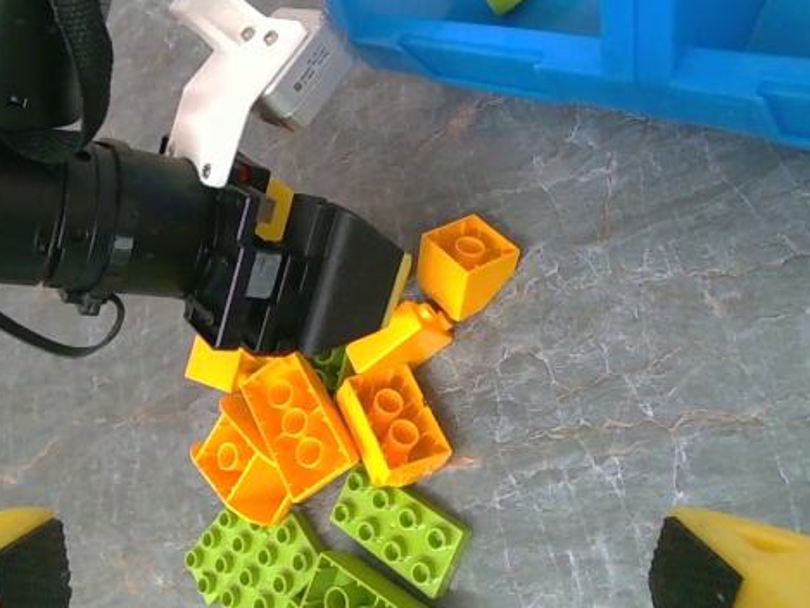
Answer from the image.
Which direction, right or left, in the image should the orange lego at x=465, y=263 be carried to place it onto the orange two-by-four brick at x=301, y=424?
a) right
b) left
b)
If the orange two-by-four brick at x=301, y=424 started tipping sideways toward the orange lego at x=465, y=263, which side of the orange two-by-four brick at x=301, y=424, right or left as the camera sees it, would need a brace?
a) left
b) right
b)
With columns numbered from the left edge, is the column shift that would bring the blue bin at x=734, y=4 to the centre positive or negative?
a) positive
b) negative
b)
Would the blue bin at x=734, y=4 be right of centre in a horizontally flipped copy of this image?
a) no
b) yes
a)
